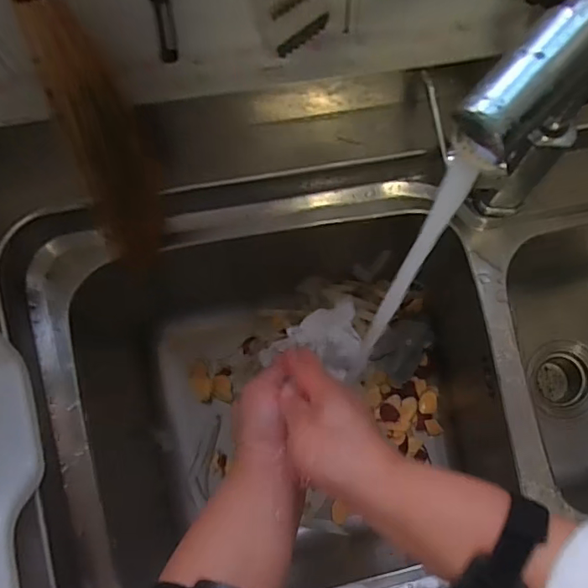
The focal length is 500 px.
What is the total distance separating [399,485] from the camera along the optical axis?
26.9cm

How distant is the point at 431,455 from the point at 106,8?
543 millimetres

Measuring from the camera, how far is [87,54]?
15.24 inches

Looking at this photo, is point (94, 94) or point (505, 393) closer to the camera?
point (94, 94)

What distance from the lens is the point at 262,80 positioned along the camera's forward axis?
46.4cm

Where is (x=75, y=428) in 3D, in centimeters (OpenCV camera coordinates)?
(-19.6, 13.0, 47.7)

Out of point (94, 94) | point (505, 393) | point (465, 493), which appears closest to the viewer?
point (465, 493)

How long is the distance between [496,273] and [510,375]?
0.349 ft

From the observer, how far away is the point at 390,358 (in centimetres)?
64.5

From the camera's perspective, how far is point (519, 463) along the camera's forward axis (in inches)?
17.49

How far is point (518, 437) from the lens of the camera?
1.480 feet

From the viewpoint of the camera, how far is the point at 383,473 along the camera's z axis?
27.5cm

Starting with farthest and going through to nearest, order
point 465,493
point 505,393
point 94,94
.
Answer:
point 505,393
point 94,94
point 465,493

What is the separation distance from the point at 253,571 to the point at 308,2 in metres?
0.39

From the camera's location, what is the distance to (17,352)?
1.509 ft

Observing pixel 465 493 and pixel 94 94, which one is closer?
pixel 465 493

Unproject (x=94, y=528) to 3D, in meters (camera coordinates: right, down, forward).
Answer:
(-0.181, 0.220, 0.454)

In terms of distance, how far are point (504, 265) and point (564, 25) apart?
1.092 ft

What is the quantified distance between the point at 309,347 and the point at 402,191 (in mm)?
203

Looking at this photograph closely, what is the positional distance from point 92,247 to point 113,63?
0.16 m

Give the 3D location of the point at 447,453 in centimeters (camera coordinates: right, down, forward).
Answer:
(20.5, 21.1, 60.6)

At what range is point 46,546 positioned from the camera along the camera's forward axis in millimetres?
413
